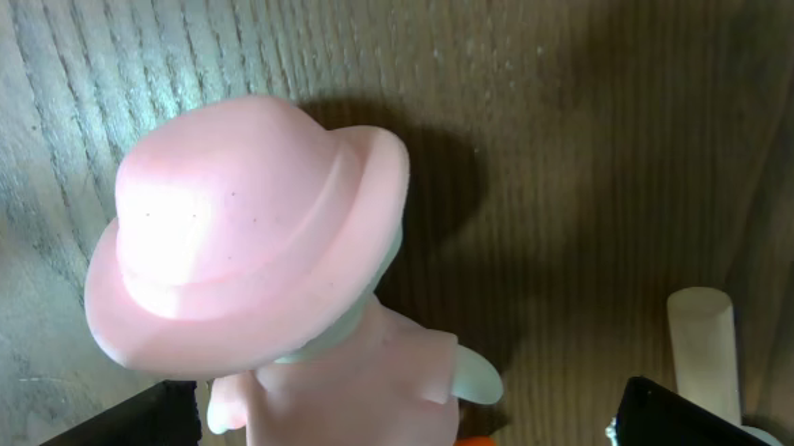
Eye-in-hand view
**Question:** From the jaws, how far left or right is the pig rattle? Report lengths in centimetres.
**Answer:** left by 2.4

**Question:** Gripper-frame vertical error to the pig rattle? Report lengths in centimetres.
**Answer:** up by 4.1

